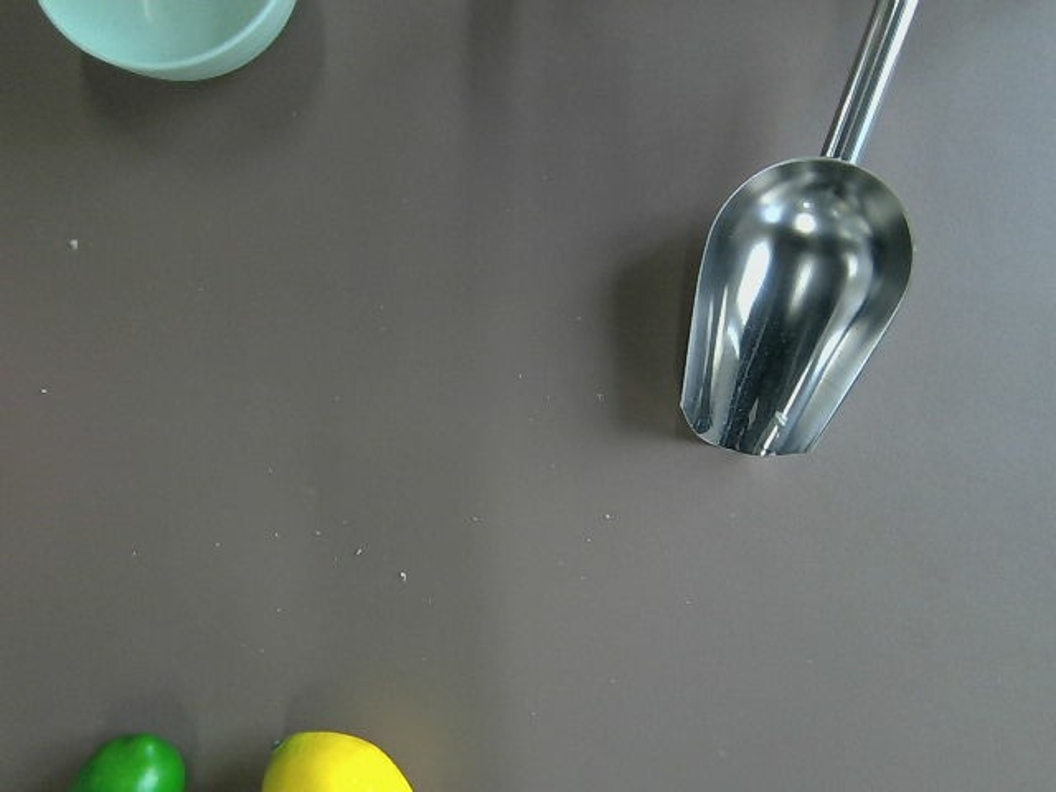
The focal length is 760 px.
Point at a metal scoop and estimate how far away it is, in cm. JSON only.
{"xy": [809, 251], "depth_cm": 37.3}
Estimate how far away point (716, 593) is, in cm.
39.8
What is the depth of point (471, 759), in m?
0.402
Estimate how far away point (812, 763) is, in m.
0.394
